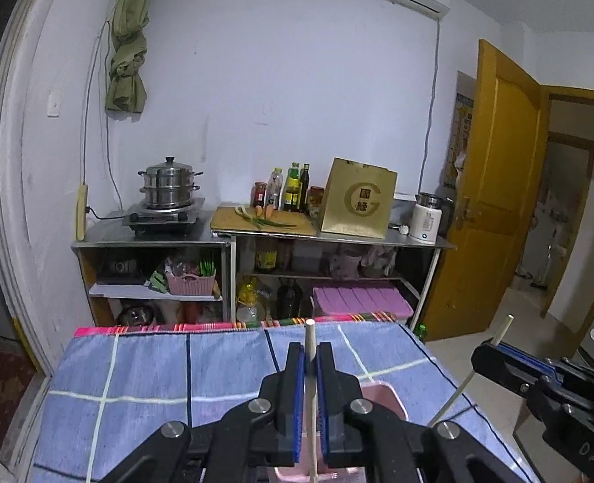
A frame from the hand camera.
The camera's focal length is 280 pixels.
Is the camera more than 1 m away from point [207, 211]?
Yes.
